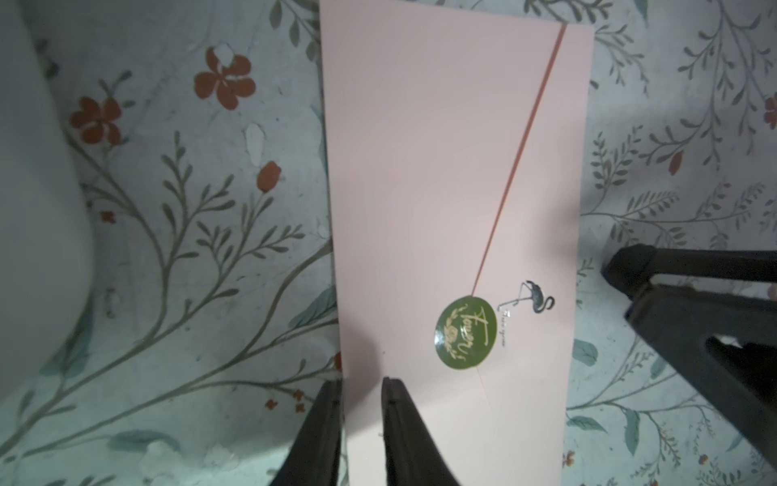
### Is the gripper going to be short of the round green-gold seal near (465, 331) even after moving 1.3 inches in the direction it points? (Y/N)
N.

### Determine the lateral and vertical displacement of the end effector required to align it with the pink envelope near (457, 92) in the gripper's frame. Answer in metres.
0.03 metres to the right, then 0.09 metres up.

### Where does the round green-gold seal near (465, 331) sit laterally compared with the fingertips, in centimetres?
4 centimetres to the right.

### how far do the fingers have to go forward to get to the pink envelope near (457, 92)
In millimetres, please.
46 millimetres.

